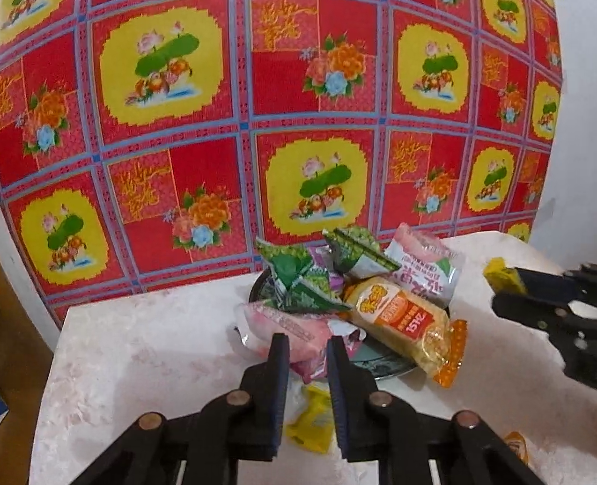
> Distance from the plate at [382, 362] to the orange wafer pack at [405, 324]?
about 1.2 inches
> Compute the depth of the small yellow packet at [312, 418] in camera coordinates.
about 5.9 inches
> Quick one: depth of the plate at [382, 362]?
about 7.1 inches
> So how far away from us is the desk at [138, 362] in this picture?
about 7.9 inches
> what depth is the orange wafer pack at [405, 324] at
about 7.0 inches
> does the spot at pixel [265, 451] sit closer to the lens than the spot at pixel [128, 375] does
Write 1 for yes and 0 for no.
1
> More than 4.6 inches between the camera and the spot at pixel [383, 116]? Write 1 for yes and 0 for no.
1
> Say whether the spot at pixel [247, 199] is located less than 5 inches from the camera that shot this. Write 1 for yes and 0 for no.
0
